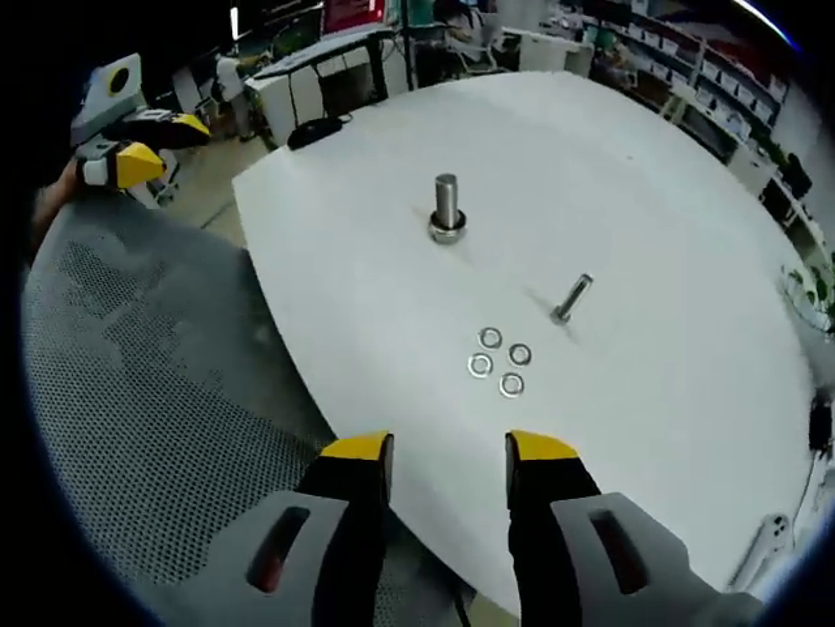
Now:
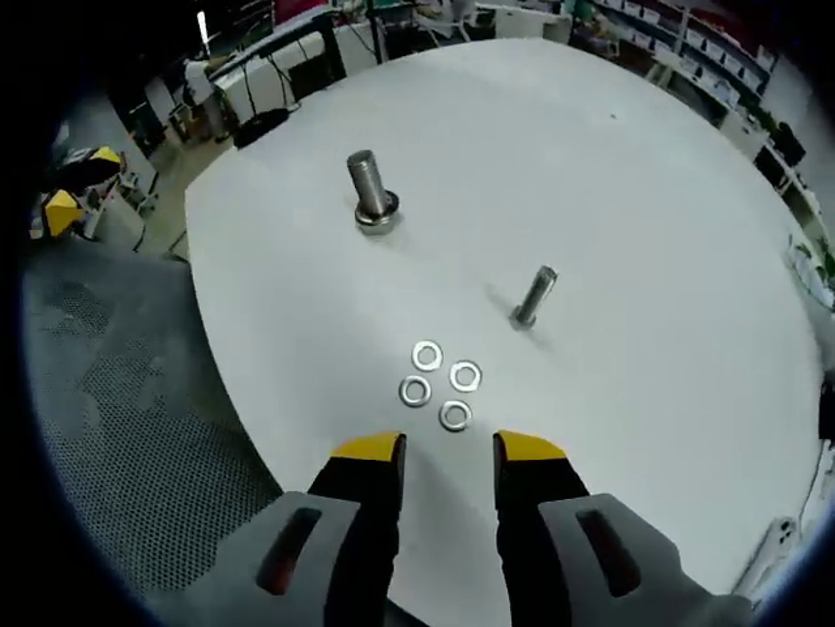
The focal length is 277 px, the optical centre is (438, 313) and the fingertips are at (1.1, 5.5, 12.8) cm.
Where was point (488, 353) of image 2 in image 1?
[535, 340]
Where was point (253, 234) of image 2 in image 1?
[322, 229]
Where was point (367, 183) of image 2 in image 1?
[447, 202]
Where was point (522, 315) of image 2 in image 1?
[562, 313]
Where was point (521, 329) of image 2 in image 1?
[559, 324]
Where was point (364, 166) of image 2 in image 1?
[448, 188]
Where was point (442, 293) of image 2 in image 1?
[499, 293]
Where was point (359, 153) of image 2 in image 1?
[444, 176]
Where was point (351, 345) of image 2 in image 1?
[425, 329]
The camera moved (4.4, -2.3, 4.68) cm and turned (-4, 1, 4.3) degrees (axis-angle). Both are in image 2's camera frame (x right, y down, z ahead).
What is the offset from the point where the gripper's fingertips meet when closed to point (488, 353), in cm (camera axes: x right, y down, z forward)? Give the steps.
Same point in image 1: (535, 340)
Lens distortion: too large to triangulate
Depth ≈ 16.7 cm
Right of the camera = (x − centre x) × depth ÷ focal length = (488 − 438) × 16.7 ÷ 277 = 3.0 cm
Down from the camera = (y − centre y) × depth ÷ focal length = (353 − 313) × 16.7 ÷ 277 = 2.4 cm
From the fingertips = (right, down, depth) − fingertips = (3.0, 2.4, 16.7) − (1.1, 5.5, 12.8) = (1.9, -3.1, 3.9) cm
Between the fingers? no
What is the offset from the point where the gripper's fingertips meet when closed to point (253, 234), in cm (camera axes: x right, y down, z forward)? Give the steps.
Same point in image 1: (322, 229)
Lens distortion: too large to triangulate
Depth ≈ 22.8 cm
Right of the camera ≈ -18.8 cm
Down from the camera ≈ -8.0 cm
From the fingertips = (right, down, depth) − fingertips = (-18.8, -8.0, 22.8) − (1.1, 5.5, 12.8) = (-19.9, -13.5, 10.0) cm
Between the fingers? no
